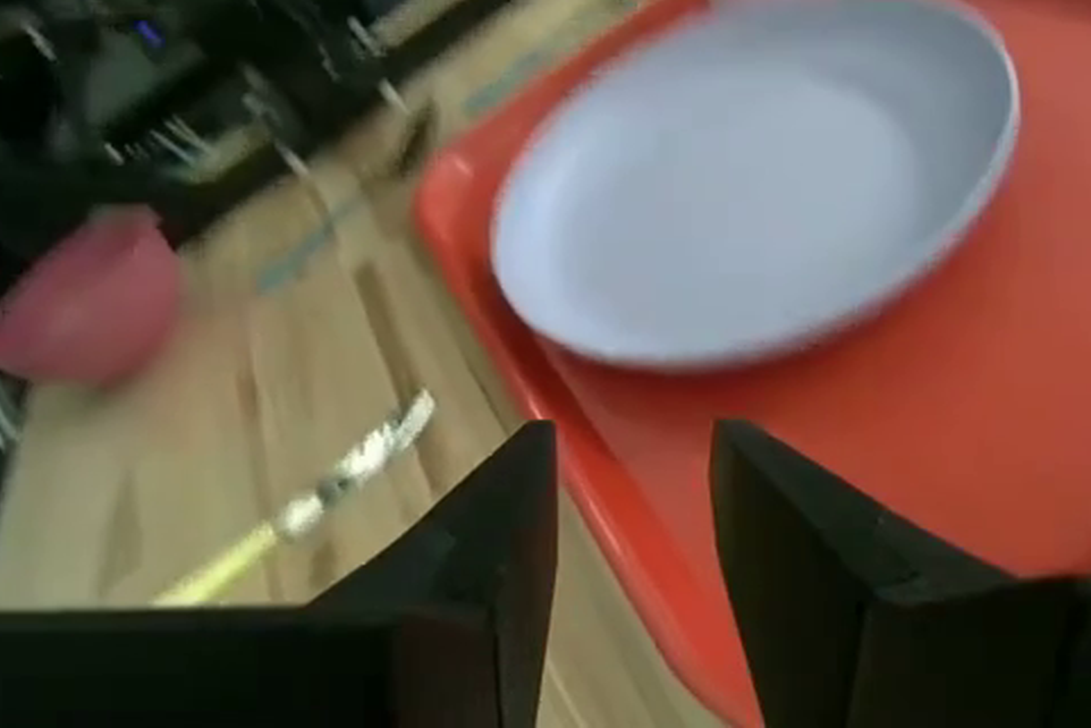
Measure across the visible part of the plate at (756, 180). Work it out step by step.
Actual span ≈ 23.9 cm
Edge pixels: (509, 303), (1006, 55)
Span in the image = √((1006 - 509)² + (303 - 55)²) = 555 px
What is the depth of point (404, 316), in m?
0.46
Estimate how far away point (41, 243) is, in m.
0.67
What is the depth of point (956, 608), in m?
0.05
